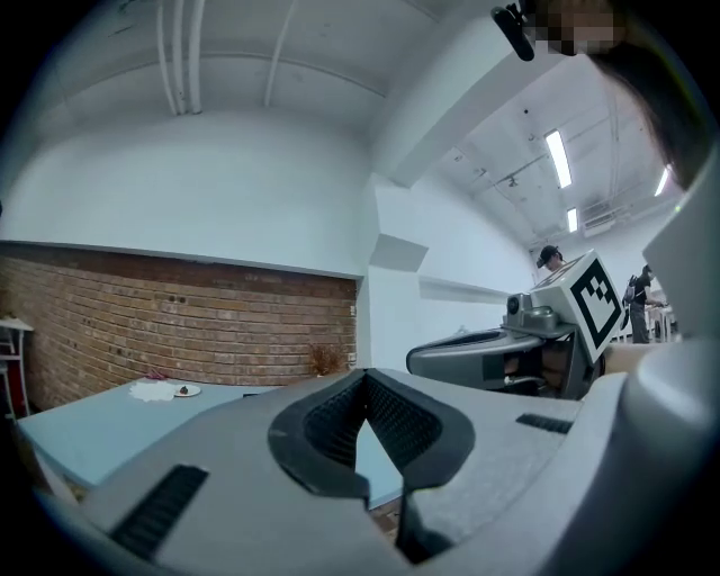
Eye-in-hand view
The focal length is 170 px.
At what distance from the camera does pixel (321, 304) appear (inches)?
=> ~41.7in
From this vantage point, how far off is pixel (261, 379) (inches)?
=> ~31.2in
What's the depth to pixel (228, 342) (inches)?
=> ~30.0in
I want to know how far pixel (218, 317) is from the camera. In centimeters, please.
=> ~76.7cm
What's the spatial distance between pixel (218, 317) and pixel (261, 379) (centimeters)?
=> ~41.6cm
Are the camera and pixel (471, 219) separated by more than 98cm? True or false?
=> true
